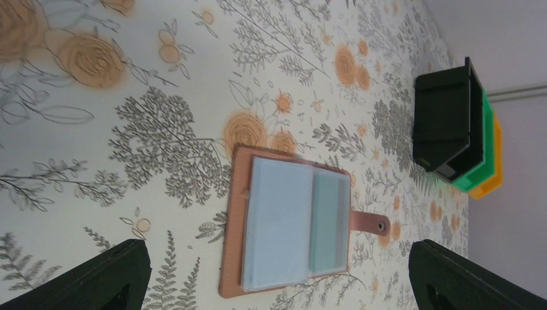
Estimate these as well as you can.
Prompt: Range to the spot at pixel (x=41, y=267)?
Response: 124 millimetres

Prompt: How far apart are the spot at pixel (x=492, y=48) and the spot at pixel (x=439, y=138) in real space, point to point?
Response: 387 millimetres

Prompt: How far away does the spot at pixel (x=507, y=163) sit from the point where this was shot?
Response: 754 millimetres

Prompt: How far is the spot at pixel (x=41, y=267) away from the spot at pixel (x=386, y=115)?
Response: 385 millimetres

